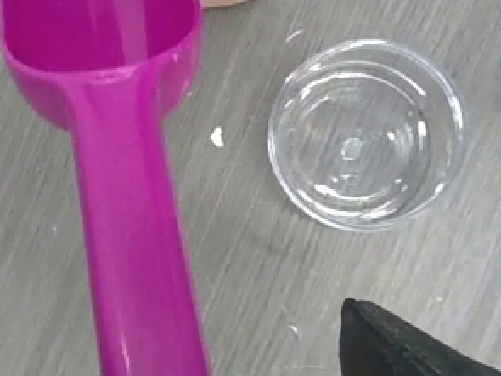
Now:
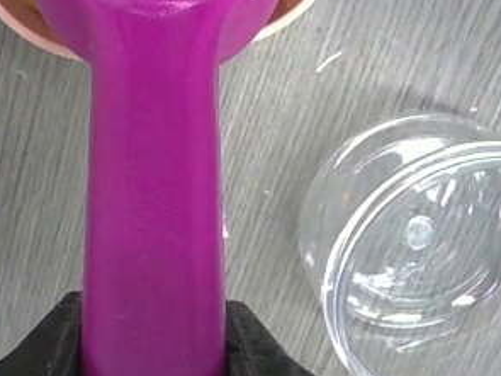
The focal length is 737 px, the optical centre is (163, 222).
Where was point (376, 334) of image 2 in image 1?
[331, 224]
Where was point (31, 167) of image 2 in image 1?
hidden
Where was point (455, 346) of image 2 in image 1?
[385, 244]
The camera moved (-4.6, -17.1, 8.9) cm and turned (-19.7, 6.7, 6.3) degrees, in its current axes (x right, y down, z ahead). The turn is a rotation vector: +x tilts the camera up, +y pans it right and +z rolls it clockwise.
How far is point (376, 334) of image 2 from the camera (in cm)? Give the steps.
In image 1: (331, 224)
Lens distortion: small
Without the rotation = (331, 224) rotated by (19.7, -6.7, -6.3) degrees = (234, -52)
Disparity in y = -52 − 334 = -386 px
Pixels from centre = -52 − 222 = -274 px
Depth = (focal length × move down − pixels from centre × move ahead) / disparity = (737 × (-17.1) − (-274) × 8.9) / (-386) = (-12602.7 − (-2438.6)) / (-386) = -10164.1 / (-386) = 26.3 cm
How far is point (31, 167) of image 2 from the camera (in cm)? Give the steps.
In image 1: hidden, so can't triangulate
Depth by eye ≈ 24.7 cm
